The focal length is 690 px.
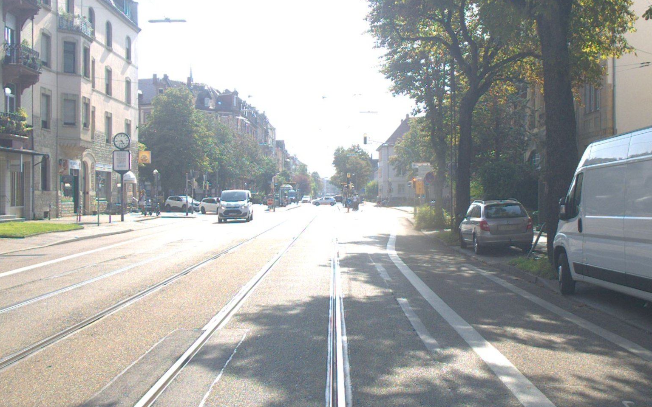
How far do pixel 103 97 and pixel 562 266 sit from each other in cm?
4519

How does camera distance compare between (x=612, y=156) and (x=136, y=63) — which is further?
(x=136, y=63)

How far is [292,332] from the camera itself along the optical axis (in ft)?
25.7

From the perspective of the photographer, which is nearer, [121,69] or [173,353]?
[173,353]

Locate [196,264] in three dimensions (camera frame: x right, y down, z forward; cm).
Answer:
(-300, 133, 1592)

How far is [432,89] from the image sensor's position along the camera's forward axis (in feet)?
109

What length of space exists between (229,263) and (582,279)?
8023mm

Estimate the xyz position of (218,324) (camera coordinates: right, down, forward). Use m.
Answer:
(-1.28, 1.38, 8.23)

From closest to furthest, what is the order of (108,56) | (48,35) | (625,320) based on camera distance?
(625,320)
(48,35)
(108,56)

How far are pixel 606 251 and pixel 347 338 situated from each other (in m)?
4.53

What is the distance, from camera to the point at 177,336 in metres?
7.46

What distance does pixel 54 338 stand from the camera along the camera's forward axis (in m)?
7.66

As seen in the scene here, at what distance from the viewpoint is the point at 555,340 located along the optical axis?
303 inches

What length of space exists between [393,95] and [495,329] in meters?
31.0

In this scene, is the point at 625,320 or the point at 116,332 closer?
the point at 116,332

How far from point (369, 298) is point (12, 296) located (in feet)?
18.4

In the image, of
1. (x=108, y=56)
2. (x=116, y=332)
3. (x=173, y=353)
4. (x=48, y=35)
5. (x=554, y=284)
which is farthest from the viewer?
(x=108, y=56)

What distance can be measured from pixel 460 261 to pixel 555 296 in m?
6.26

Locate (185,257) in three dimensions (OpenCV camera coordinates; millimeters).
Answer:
(-3603, 1318, 17678)

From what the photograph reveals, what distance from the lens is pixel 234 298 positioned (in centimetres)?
1040

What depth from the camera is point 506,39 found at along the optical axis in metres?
20.4

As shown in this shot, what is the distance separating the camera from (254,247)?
69.2ft

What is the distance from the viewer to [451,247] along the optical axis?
2288cm
